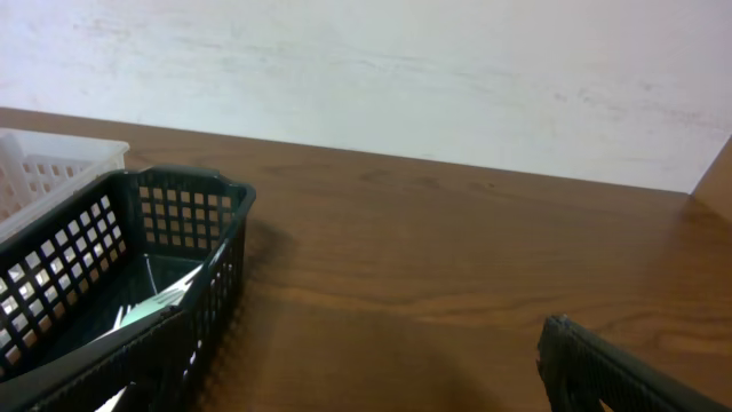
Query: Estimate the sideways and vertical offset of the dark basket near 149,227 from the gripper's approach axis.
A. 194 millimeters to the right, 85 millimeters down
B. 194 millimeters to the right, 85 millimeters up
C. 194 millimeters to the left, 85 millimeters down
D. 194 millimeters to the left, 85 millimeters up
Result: C. 194 millimeters to the left, 85 millimeters down
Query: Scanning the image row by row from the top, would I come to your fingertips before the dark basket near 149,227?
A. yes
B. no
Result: B. no
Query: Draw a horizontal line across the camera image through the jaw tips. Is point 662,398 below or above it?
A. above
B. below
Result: B. below
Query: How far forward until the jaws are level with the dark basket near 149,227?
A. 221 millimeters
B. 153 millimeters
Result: A. 221 millimeters
